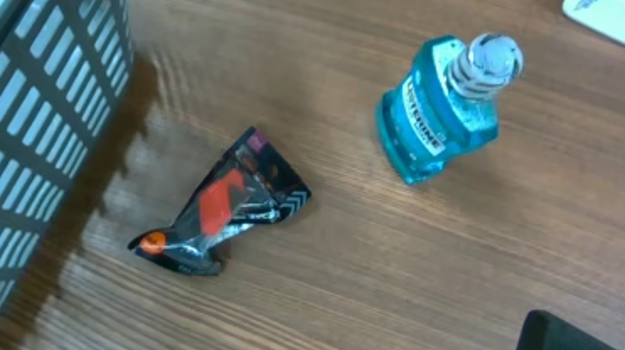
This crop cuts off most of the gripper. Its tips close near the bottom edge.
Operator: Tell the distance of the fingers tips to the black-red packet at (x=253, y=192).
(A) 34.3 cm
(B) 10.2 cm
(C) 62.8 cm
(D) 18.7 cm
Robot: A
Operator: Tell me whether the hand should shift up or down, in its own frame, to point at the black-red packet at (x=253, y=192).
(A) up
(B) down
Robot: B
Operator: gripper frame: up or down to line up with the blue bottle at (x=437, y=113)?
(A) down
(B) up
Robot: A
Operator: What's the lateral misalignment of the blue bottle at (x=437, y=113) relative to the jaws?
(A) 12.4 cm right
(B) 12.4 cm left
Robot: A
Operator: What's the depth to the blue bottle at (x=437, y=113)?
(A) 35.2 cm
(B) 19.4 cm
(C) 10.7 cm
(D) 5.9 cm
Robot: A
